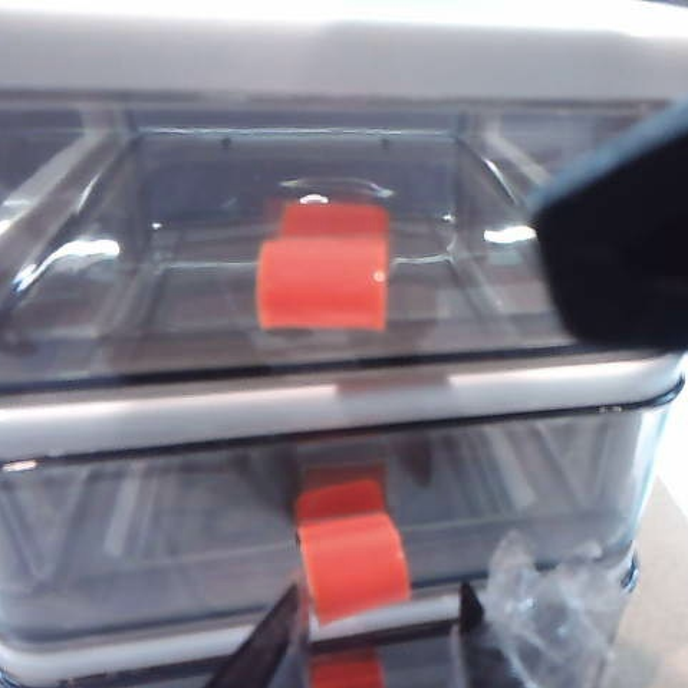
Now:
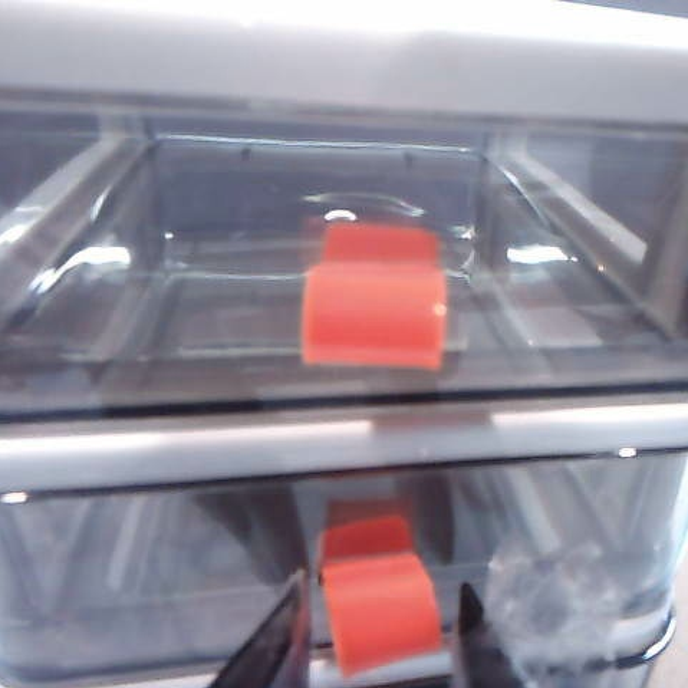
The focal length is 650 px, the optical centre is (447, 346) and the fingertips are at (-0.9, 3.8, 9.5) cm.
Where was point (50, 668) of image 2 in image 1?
[53, 628]
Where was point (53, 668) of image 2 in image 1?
[56, 628]
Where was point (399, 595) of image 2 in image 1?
[371, 551]
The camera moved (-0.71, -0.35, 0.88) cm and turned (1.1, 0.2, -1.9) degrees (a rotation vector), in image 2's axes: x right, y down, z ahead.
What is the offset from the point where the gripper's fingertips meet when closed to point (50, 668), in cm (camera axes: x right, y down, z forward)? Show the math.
Same point in image 1: (53, 628)
Lens distortion: small
With the camera's turn undone = (53, 628) rotated by (-1.1, -0.2, 1.9) degrees = (37, 630)
Shift in y = 630 - 668 = -38 px
Pixels from centre = 630 - 346 = 284 px
Depth = (focal length · move down - pixels from centre · move ahead) / shift = (650 · (-0.35) - 284 · 0.88) / (-38) = (-227.5 - 249.92) / (-38) = -477.42 / (-38) = 12.6 cm
Right of the camera = (x - centre x) · depth / focal length = (50 - 447) · 12.6 / 650 = -7.7 cm
Down from the camera = (y - centre y) · depth / focal length = (668 - 346) · 12.6 / 650 = 6.2 cm
Offset = (right, down, depth) - fingertips = (-7.7, 6.2, 12.6) - (-0.9, 3.8, 9.5) = (-6.8, 2.4, 3.1) cm
Is that point where the fingertips would close? no
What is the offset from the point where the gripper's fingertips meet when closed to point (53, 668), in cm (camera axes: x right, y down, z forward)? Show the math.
Same point in image 1: (56, 628)
Lens distortion: small
With the camera's turn undone = (56, 628) rotated by (-1.1, -0.2, 1.9) degrees = (40, 630)
Shift in y = 630 - 668 = -38 px
Pixels from centre = 630 - 346 = 284 px
Depth = (focal length · move down - pixels from centre · move ahead) / shift = (650 · (-0.35) - 284 · 0.88) / (-38) = (-227.5 - 249.92) / (-38) = -477.42 / (-38) = 12.6 cm
Right of the camera = (x - centre x) · depth / focal length = (53 - 447) · 12.6 / 650 = -7.6 cm
Down from the camera = (y - centre y) · depth / focal length = (668 - 346) · 12.6 / 650 = 6.2 cm
Offset = (right, down, depth) - fingertips = (-7.6, 6.2, 12.6) - (-0.9, 3.8, 9.5) = (-6.7, 2.4, 3.1) cm
Is that point where the fingertips would close? no
